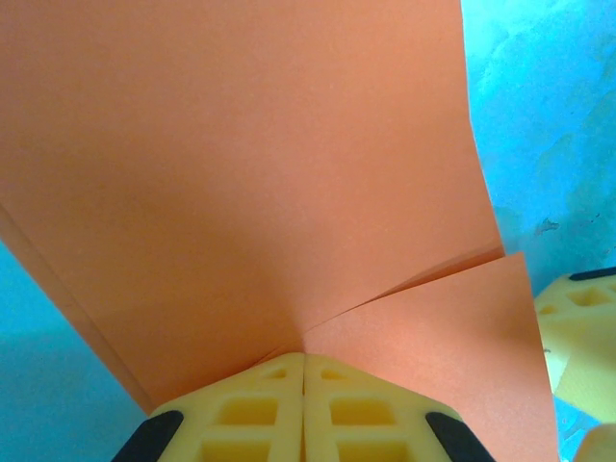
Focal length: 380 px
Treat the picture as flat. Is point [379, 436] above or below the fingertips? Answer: Below
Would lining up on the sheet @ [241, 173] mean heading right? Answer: No
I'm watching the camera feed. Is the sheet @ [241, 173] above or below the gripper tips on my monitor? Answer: Above
